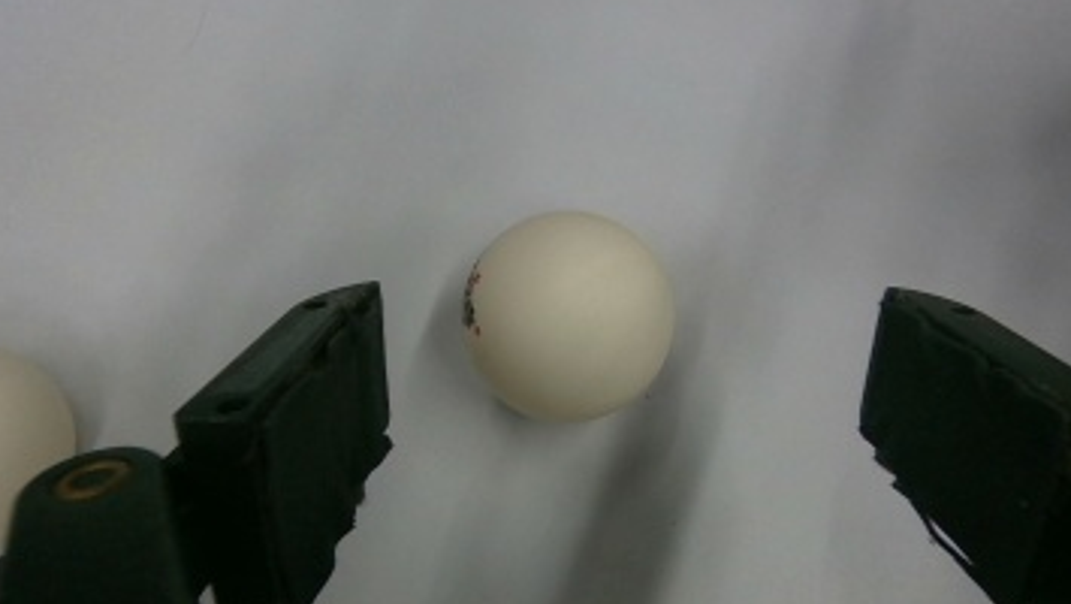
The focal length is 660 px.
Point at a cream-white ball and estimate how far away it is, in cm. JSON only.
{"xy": [571, 315], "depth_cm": 10.8}
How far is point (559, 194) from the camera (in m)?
0.153
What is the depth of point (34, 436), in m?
0.113
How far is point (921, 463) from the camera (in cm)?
8.5
